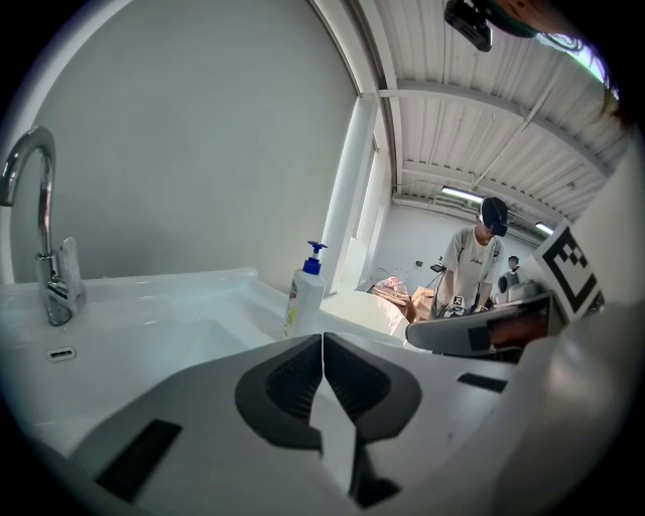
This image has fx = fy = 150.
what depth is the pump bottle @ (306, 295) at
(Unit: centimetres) 23.5 cm
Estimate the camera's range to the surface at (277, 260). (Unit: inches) 32.6 in
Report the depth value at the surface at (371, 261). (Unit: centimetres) 273.9 cm
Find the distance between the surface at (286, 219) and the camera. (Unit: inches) 31.7 in
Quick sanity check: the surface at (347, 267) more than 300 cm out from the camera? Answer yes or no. no
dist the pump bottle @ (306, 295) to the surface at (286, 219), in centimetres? 65.5 cm
